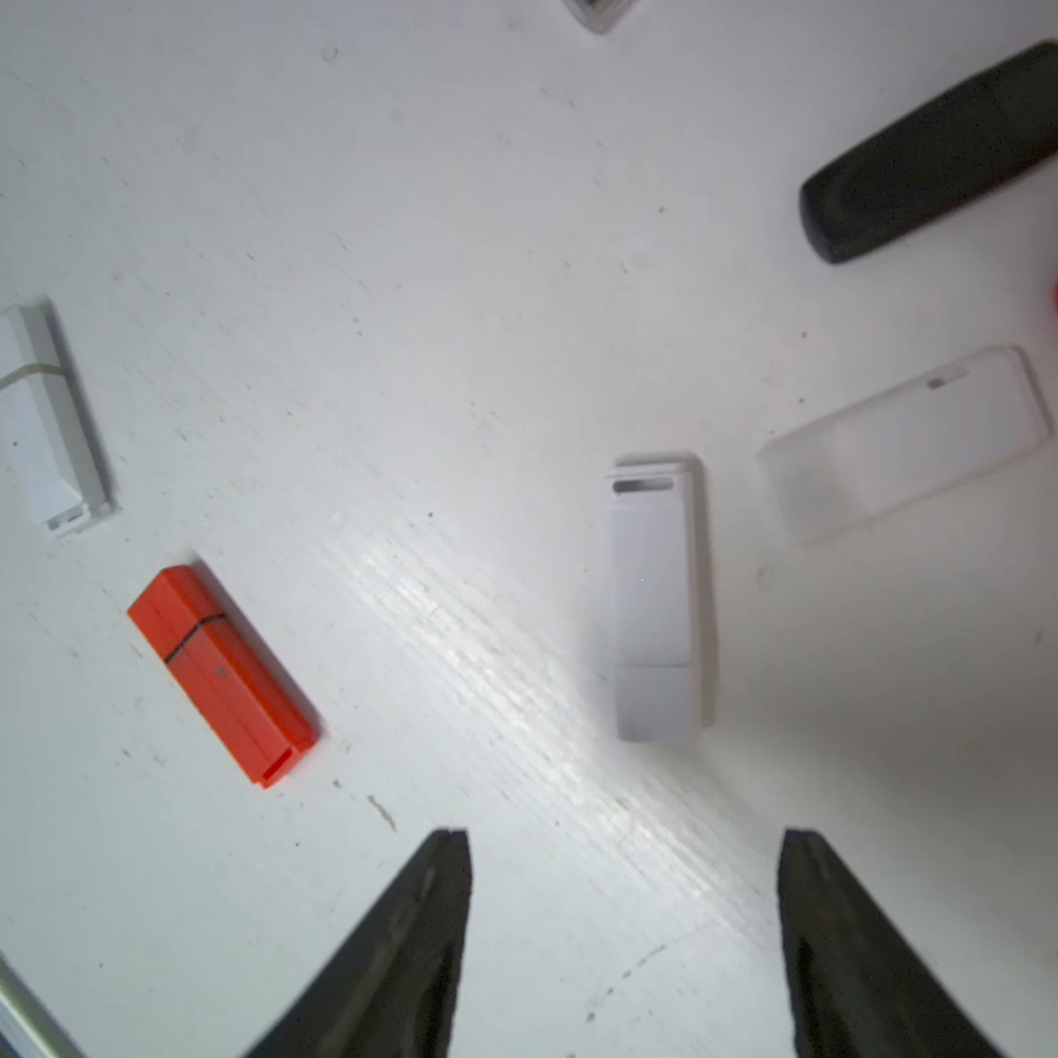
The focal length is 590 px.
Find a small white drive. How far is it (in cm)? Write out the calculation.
Position in the image: (17, 354)
Opposite edges: (2, 433), (76, 408)
Apparent span = sqrt((76 - 2)**2 + (433 - 408)**2) = 78 px
Real span ~ 1.9 cm
Distance = focal length * real span / apparent span = 590 * 1.9 / 78 = 14.4 cm
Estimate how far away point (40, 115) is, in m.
0.147
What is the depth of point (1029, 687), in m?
0.119
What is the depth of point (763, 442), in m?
0.124
